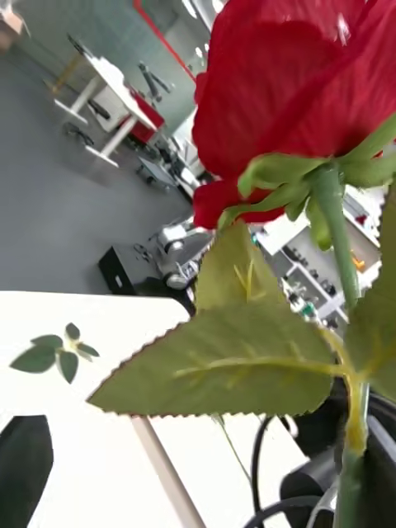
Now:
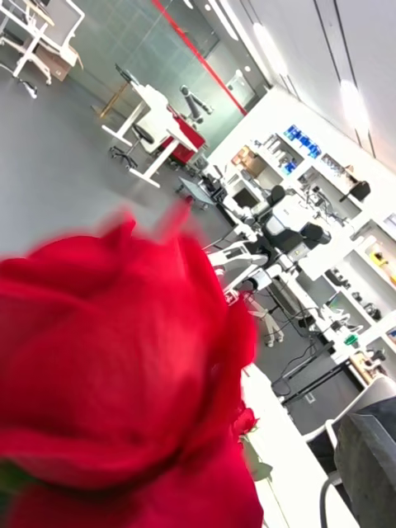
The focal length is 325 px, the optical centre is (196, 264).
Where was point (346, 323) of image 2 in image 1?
[302, 296]
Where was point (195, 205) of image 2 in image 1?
[156, 187]
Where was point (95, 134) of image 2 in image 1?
[46, 110]
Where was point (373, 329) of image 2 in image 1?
[329, 304]
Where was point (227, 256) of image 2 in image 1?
[186, 231]
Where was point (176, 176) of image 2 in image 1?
[135, 156]
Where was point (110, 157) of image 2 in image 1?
[65, 134]
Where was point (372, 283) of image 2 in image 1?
[328, 261]
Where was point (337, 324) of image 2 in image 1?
[294, 296]
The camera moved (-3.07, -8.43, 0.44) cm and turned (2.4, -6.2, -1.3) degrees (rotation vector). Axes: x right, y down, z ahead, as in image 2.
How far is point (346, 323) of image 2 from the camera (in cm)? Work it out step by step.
Match in image 1: (302, 296)
Lens distortion: small
With the camera's turn undone = (302, 296) rotated by (-2.4, 6.2, 1.3) degrees = (342, 314)
Shift in y = 314 - 323 = -9 px, too small to triangulate
Estimated depth ≈ 285.3 cm
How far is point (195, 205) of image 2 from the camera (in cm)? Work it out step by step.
Match in image 1: (156, 187)
Lens distortion: small
With the camera's turn undone = (156, 187) rotated by (-2.4, 6.2, 1.3) degrees = (193, 201)
Shift in y = 201 - 205 = -4 px, too small to triangulate
Estimated depth ≈ 534.0 cm
